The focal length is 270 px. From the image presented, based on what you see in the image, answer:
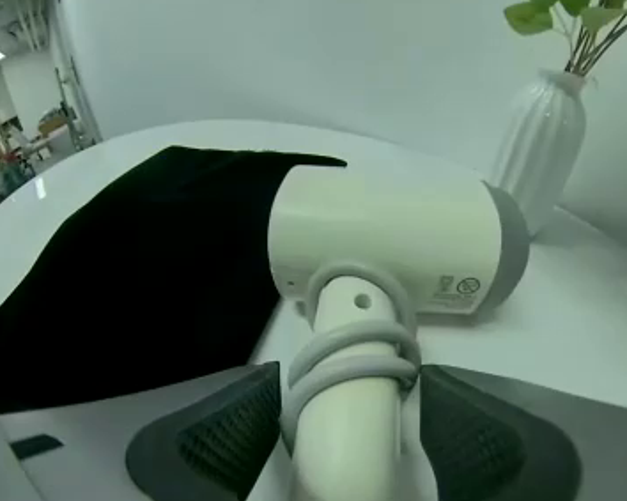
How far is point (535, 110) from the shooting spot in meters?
0.12

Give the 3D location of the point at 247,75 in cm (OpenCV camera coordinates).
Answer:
(-12.8, -31.8, 43.2)

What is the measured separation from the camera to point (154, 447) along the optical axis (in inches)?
1.73

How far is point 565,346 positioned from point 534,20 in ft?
0.67

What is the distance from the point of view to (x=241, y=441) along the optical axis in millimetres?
73

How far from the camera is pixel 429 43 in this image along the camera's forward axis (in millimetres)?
220

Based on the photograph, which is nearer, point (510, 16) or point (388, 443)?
point (388, 443)

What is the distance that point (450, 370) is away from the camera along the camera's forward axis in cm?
8.1

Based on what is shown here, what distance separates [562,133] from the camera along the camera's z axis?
12.0cm

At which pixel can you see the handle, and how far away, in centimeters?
[351, 434], 6.7 centimeters

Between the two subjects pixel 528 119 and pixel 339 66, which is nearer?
pixel 528 119

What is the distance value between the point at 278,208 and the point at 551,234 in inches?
9.25

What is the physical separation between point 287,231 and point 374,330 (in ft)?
0.18

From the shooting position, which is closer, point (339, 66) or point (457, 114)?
point (457, 114)

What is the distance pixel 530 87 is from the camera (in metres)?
0.13

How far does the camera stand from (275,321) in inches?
6.10

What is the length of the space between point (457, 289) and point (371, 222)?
49 mm

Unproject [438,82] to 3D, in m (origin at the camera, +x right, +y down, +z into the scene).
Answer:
(0.133, -0.182, 0.240)
